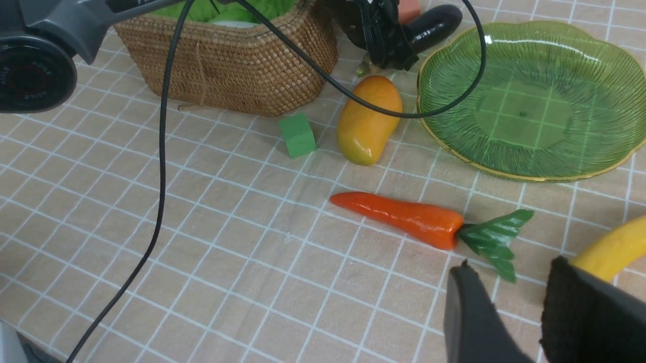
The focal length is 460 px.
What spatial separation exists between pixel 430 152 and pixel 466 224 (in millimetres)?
115

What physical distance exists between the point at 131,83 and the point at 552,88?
0.57 meters

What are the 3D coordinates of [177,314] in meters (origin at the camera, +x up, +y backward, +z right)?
(-0.125, -0.460, -0.155)

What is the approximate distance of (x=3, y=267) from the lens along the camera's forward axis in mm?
522

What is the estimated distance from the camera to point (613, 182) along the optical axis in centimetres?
47.3

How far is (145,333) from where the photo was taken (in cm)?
45.4

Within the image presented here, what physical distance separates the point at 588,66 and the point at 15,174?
733 mm

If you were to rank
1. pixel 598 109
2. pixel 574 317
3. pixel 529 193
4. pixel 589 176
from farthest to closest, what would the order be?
pixel 598 109 → pixel 529 193 → pixel 589 176 → pixel 574 317

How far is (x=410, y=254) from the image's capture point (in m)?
0.46

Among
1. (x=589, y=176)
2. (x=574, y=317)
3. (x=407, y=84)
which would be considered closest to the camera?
(x=574, y=317)

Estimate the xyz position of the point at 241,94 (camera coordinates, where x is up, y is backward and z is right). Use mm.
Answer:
(118, -568, -113)

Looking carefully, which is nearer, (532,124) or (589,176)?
(589,176)

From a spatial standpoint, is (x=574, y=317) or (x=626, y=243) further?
(x=626, y=243)

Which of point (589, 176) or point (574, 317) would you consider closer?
point (574, 317)

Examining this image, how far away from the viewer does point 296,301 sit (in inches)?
17.70

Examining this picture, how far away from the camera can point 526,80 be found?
0.57 metres

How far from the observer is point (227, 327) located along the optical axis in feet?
1.46

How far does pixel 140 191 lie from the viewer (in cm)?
55.8

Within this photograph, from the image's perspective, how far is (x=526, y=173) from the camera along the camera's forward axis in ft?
1.60

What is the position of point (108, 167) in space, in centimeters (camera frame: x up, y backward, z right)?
(2.8, -58.8, -28.6)

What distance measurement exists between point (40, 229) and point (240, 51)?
320mm

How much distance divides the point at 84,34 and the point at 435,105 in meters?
0.37

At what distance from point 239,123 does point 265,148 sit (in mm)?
60
